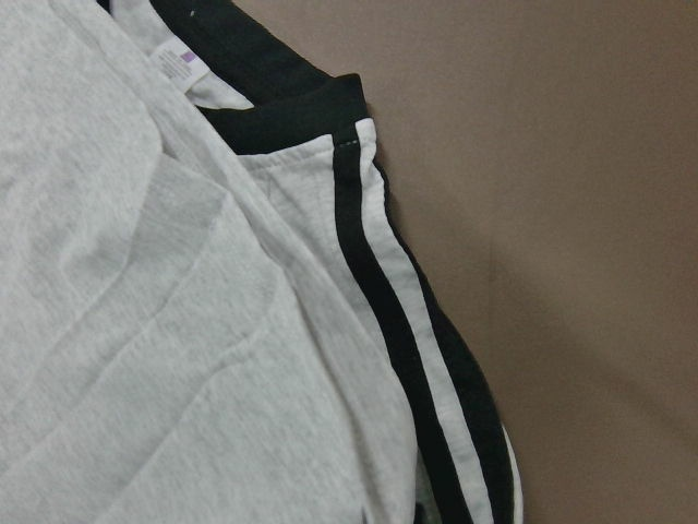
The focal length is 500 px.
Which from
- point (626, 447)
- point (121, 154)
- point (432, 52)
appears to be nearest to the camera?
point (626, 447)

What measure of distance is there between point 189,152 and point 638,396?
203 mm

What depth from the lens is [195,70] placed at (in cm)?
22.6

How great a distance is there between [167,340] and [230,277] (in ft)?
0.127

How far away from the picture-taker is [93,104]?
0.235 metres

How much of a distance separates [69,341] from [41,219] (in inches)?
2.28

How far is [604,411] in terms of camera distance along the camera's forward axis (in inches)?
7.11

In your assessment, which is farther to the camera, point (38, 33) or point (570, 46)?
point (38, 33)

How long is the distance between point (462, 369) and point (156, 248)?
0.456 ft

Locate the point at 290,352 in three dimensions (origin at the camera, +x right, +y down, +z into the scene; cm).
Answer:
(-2.4, 3.7, 20.3)

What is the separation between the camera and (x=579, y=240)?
0.188 m

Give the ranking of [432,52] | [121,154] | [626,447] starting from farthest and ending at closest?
[121,154] → [432,52] → [626,447]

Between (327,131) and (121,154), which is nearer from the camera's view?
(327,131)

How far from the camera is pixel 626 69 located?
0.191 metres

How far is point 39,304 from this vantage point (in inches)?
9.04

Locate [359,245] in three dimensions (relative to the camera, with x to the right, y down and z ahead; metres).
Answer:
(0.004, -0.006, 0.199)

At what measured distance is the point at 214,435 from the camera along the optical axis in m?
0.207

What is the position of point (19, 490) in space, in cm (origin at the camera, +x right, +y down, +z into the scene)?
(-14.7, 10.2, 22.2)

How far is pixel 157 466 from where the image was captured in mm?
210

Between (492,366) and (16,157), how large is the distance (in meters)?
0.235

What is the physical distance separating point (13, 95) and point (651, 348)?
0.983 feet

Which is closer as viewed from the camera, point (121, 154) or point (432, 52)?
point (432, 52)

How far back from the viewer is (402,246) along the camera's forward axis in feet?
0.651
